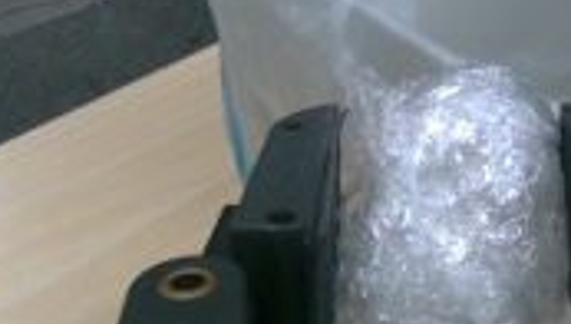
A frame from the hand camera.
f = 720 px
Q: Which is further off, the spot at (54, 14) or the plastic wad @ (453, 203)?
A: the spot at (54, 14)
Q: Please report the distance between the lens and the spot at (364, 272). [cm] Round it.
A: 9 cm
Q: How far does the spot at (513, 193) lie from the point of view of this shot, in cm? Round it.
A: 9 cm
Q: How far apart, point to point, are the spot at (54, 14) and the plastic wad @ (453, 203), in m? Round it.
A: 1.73 m
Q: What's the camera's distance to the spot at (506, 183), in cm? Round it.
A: 9 cm
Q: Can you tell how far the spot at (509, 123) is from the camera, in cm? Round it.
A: 10 cm
